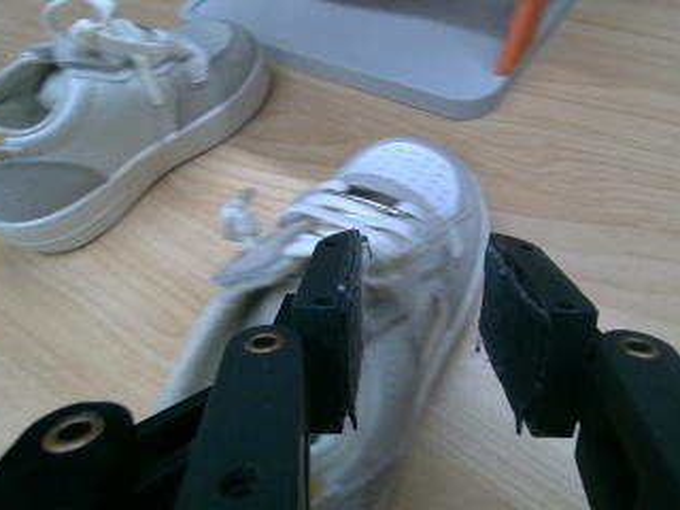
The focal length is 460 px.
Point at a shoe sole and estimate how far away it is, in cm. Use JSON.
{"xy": [62, 230], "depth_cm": 20.4}
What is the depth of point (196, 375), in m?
0.170
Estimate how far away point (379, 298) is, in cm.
13.2
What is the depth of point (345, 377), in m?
0.078
